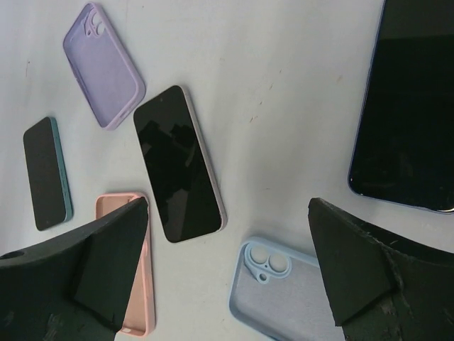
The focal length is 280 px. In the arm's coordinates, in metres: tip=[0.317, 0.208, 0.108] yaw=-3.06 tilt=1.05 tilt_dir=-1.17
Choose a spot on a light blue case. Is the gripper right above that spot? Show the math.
Light blue case: pixel (282, 303)
Where the gripper would land: (281, 199)
Gap right in the image ≈ -0.002 m
Gap up in the image ≈ -0.085 m
Image right, in the arm's axes = (cos(yaw), sin(yaw)) = (cos(-3.06), sin(-3.06)) = (-0.997, -0.082)
Image up, in the arm's axes = (-sin(yaw), cos(yaw)) = (0.082, -0.997)
Move = gap right * image right + gap up * image up = -0.002 * (-0.997, -0.082) + (-0.085) * (0.082, -0.997) = (-0.005, 0.085) m
Target = tip + move = (0.317, 0.208) + (-0.005, 0.085) = (0.312, 0.293) m
Length of the move = sqrt((-0.005)^2 + 0.085^2) = 0.085 m
Lined up (within 0.02 m)? 0.085 >= 0.02, so no
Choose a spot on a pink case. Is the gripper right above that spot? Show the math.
Pink case: pixel (139, 321)
Where the gripper would land: (281, 199)
Gap right in the image ≈ -0.161 m
Gap up in the image ≈ -0.131 m
Image right, in the arm's axes = (cos(yaw), sin(yaw)) = (cos(-3.06), sin(-3.06)) = (-0.997, -0.082)
Image up, in the arm's axes = (-sin(yaw), cos(yaw)) = (0.082, -0.997)
Move = gap right * image right + gap up * image up = -0.161 * (-0.997, -0.082) + (-0.131) * (0.082, -0.997) = (0.150, 0.144) m
Target = tip + move = (0.317, 0.208) + (0.150, 0.144) = (0.467, 0.352) m
Length of the move = sqrt(0.150^2 + 0.144^2) = 0.208 m
Lined up (within 0.02 m)? 0.208 >= 0.02, so no
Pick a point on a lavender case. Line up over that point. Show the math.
Lavender case: pixel (112, 85)
Where the gripper would land: (281, 199)
Gap right in the image ≈ -0.196 m
Gap up in the image ≈ 0.130 m
Image right, in the arm's axes = (cos(yaw), sin(yaw)) = (cos(-3.06), sin(-3.06)) = (-0.997, -0.082)
Image up, in the arm's axes = (-sin(yaw), cos(yaw)) = (0.082, -0.997)
Move = gap right * image right + gap up * image up = -0.196 * (-0.997, -0.082) + 0.130 * (0.082, -0.997) = (0.206, -0.114) m
Target = tip + move = (0.317, 0.208) + (0.206, -0.114) = (0.523, 0.094) m
Length of the move = sqrt(0.206^2 + (-0.114)^2) = 0.235 m
Lined up before moving (within 0.02 m)? 0.235 >= 0.02, so no
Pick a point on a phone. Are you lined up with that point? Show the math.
Phone: pixel (191, 209)
Where the gripper would land: (281, 199)
Gap right in the image ≈ -0.086 m
Gap up in the image ≈ -0.010 m
Image right, in the arm's axes = (cos(yaw), sin(yaw)) = (cos(-3.06), sin(-3.06)) = (-0.997, -0.082)
Image up, in the arm's axes = (-sin(yaw), cos(yaw)) = (0.082, -0.997)
Move = gap right * image right + gap up * image up = -0.086 * (-0.997, -0.082) + (-0.010) * (0.082, -0.997) = (0.085, 0.017) m
Target = tip + move = (0.317, 0.208) + (0.085, 0.017) = (0.402, 0.225) m
Length of the move = sqrt(0.085^2 + 0.017^2) = 0.087 m
Lined up (within 0.02 m)? 0.087 >= 0.02, so no
